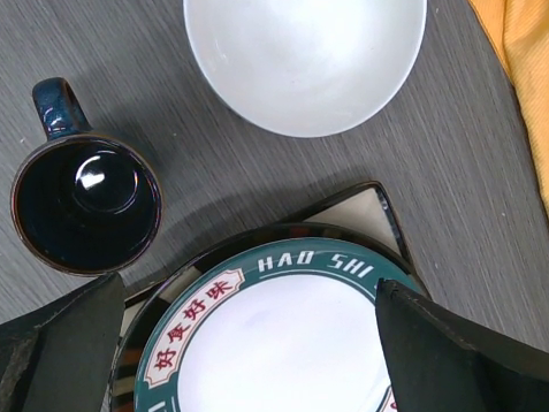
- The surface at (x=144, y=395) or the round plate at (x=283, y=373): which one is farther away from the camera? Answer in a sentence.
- As for the surface at (x=144, y=395) and the round plate at (x=283, y=373), the farther away is the round plate at (x=283, y=373).
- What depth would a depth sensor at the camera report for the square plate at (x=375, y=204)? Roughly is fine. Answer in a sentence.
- Measured from the camera, the square plate at (x=375, y=204) is 0.29 m away.
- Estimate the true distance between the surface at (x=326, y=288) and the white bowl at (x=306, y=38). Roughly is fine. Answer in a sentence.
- The segment joining the surface at (x=326, y=288) and the white bowl at (x=306, y=38) has a length of 0.15 m.
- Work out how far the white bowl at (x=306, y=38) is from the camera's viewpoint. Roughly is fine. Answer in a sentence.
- The z-distance from the camera to the white bowl at (x=306, y=38) is 0.27 m.
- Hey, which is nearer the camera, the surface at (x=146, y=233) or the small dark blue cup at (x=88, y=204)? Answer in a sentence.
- Out of the surface at (x=146, y=233) and the small dark blue cup at (x=88, y=204), closest to the camera is the surface at (x=146, y=233).
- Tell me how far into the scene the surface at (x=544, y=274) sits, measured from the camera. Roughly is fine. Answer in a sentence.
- Measured from the camera, the surface at (x=544, y=274) is 0.37 m away.
